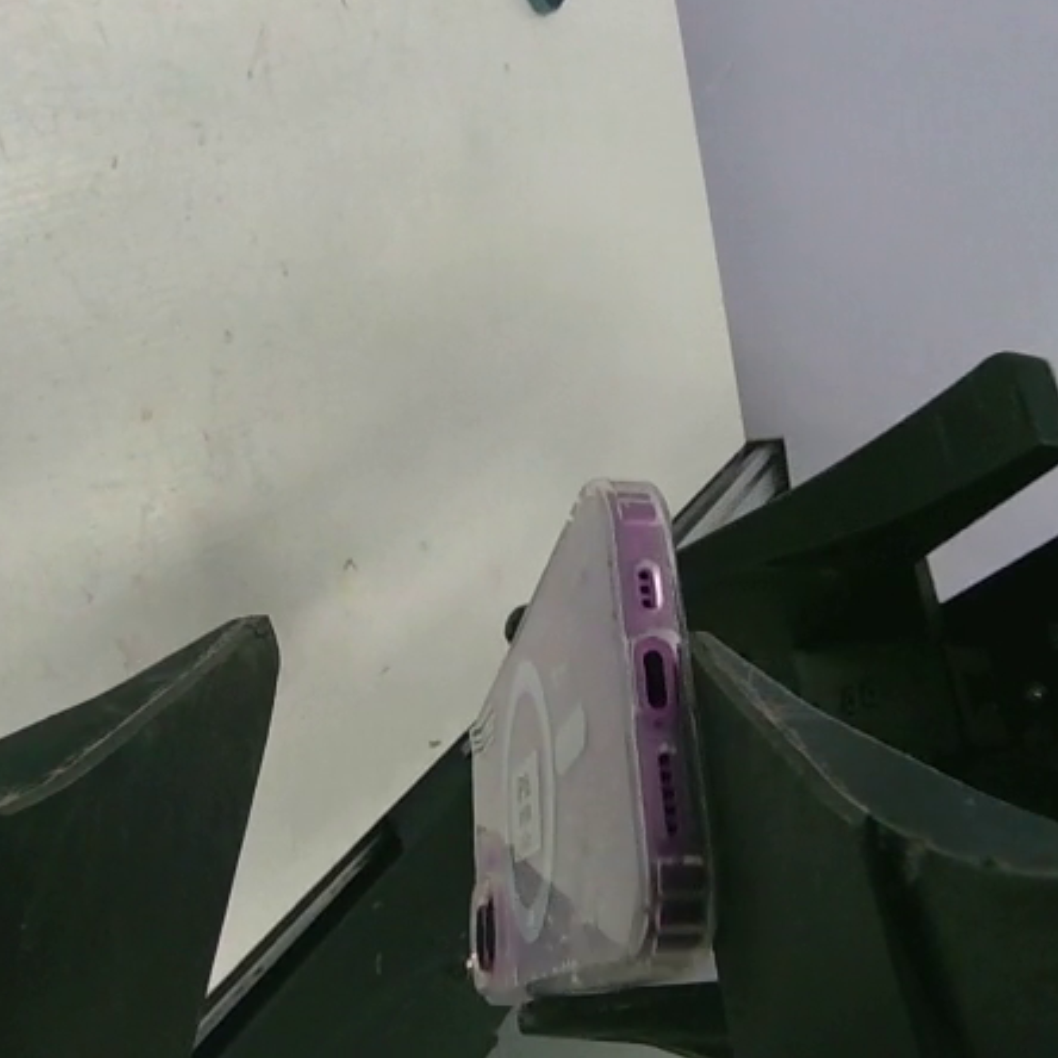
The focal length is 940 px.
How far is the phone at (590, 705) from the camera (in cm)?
15.0
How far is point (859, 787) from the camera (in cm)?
8.5
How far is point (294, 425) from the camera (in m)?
0.351
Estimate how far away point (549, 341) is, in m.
0.491
